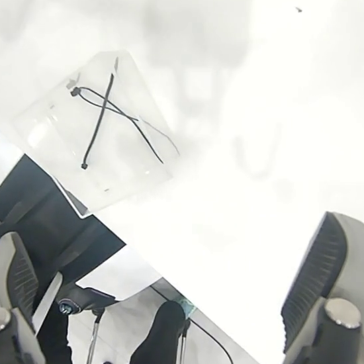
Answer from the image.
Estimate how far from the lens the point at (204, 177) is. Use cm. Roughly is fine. about 25 cm
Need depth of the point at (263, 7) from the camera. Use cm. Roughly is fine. about 20 cm
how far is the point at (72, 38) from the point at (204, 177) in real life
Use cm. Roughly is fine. about 15 cm
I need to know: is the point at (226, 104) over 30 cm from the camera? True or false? false
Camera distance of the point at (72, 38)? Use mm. about 226 mm
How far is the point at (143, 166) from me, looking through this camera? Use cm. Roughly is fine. about 26 cm
